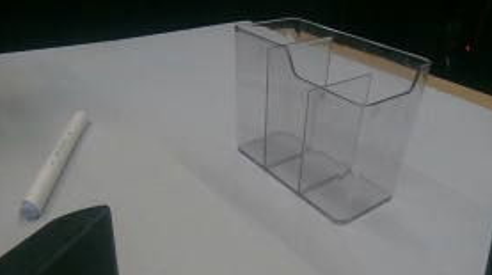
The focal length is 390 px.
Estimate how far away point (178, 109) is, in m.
0.399
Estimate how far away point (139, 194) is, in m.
0.278
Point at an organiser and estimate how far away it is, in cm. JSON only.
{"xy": [331, 114], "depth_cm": 22.3}
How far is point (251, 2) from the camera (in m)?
1.216
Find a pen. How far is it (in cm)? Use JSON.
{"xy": [54, 164], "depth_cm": 28.8}
